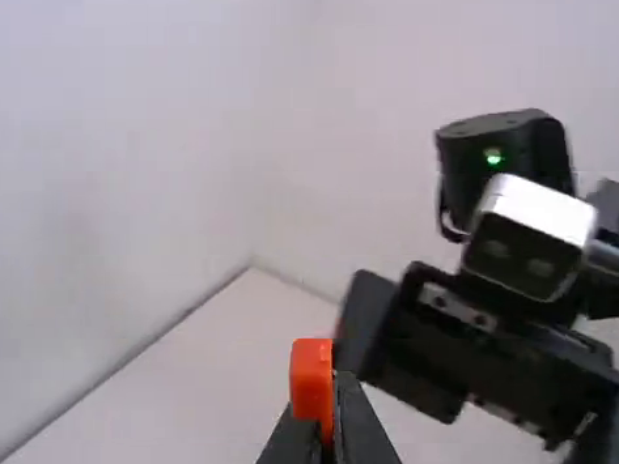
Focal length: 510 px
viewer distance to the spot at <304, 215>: 1.056 meters
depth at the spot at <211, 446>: 0.677 meters
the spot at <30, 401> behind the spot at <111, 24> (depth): 0.111 meters
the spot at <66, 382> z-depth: 0.665 meters
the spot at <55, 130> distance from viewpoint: 0.490 meters
